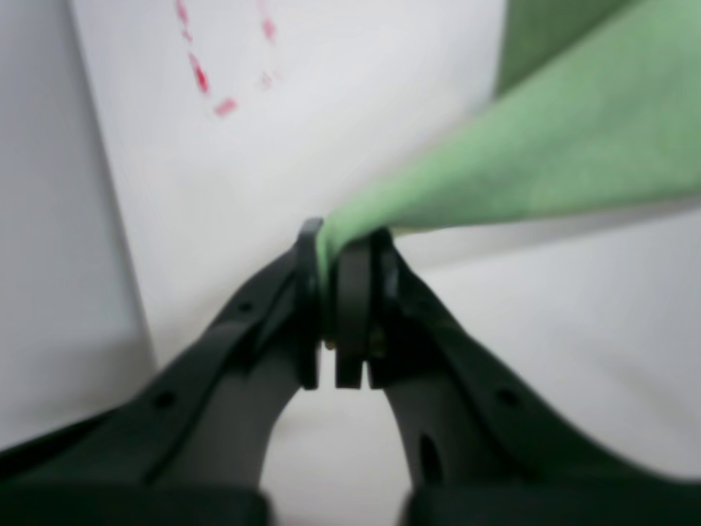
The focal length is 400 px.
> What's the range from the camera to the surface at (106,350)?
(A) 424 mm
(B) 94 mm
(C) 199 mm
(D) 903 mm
A
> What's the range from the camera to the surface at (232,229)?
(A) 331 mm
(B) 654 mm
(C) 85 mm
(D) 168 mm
A
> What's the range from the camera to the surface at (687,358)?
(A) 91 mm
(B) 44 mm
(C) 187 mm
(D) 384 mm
C
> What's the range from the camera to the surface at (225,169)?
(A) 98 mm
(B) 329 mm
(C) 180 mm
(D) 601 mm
B
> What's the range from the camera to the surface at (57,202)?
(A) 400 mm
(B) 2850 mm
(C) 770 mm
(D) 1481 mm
A
